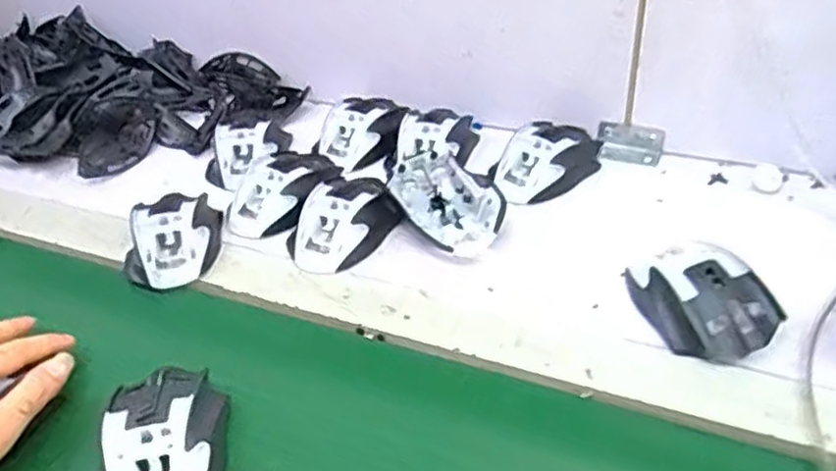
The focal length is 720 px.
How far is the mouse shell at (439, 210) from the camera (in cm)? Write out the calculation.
Edge pixels: (393, 165), (496, 238)
Actual size ≈ 10.4 cm
Size in pixels = sqrt((496 - 393)^2 + (238 - 165)^2) = 126 px
Distance = focal length * actual size / size in pixels = 720 * 10.4 / 126 = 59.4 cm
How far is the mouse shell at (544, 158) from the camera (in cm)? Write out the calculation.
Edge pixels: (491, 168), (600, 168)
Actual size ≈ 9.8 cm
Size in pixels = 600 - 491 = 109 px
Distance = focal length * actual size / size in pixels = 720 * 9.8 / 109 = 64.7 cm
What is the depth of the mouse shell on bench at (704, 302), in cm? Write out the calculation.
Edge pixels: (661, 248), (748, 355)
Actual size ≈ 9.4 cm
Size in pixels = sqrt((748 - 661)^2 + (355 - 248)^2) = 138 px
Distance = focal length * actual size / size in pixels = 720 * 9.4 / 138 = 49.0 cm
